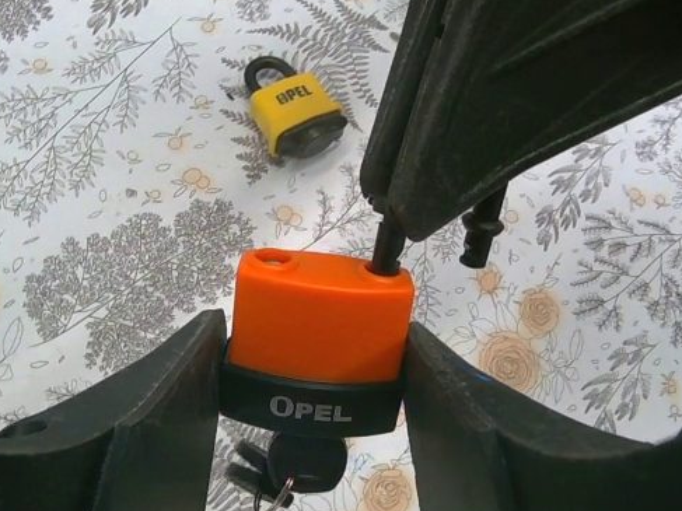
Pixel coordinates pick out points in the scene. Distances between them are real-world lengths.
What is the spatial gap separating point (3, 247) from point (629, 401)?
382mm

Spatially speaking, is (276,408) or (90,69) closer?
(276,408)

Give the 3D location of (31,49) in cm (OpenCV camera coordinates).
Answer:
(-19.1, -12.7, 33.0)

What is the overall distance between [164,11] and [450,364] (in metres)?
0.337

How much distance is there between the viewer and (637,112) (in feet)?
0.386

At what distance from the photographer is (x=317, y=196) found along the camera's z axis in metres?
0.341

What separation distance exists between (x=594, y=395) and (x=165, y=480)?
0.315m

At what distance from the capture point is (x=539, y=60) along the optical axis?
0.364 feet

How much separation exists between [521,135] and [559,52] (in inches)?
0.68

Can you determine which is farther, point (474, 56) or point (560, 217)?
point (560, 217)

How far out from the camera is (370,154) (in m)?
0.124

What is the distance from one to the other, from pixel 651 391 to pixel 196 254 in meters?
0.295

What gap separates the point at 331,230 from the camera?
0.337 m

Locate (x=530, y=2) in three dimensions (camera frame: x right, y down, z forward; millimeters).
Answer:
(35, -47, 104)

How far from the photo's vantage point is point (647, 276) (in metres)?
0.375

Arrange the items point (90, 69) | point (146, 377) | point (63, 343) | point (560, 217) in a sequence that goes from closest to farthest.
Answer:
point (146, 377) → point (63, 343) → point (90, 69) → point (560, 217)

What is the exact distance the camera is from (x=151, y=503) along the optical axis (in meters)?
0.085

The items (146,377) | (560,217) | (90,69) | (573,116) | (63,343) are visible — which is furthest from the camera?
(560,217)

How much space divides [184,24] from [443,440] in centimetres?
33.9

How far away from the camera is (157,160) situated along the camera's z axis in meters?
0.326

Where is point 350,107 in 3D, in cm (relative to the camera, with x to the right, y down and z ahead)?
(0.6, -9.8, 36.4)

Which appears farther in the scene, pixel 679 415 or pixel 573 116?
pixel 679 415

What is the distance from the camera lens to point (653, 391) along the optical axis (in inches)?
13.83
